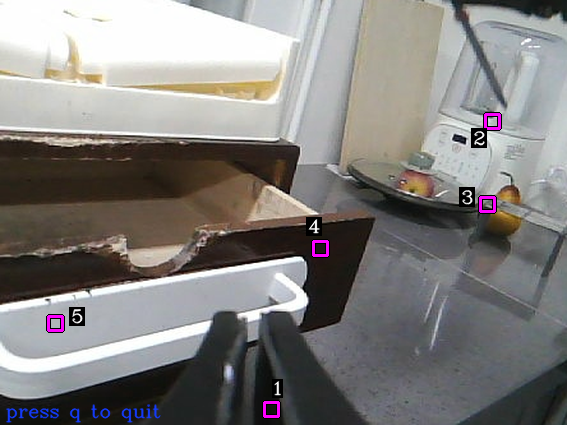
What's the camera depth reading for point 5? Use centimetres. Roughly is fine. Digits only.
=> 26
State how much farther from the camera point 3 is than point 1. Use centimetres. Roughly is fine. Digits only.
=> 105
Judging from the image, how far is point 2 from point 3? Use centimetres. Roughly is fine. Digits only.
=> 26
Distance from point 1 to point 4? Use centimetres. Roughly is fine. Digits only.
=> 29
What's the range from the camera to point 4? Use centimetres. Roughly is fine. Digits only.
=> 38
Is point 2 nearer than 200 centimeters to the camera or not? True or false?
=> true
